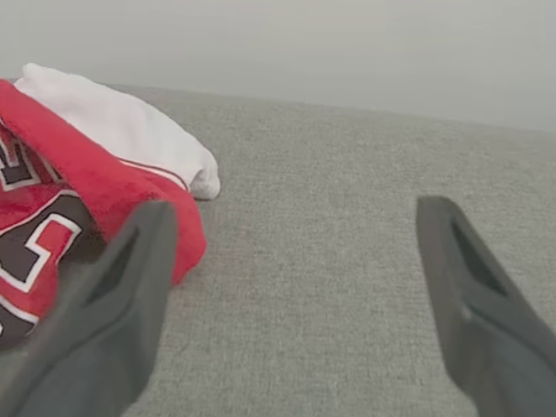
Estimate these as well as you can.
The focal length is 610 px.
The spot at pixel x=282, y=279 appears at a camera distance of 29.8 centimeters.
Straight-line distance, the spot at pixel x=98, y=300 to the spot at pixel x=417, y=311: 22.0 centimeters.
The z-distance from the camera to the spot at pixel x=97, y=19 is 63.6 centimeters.
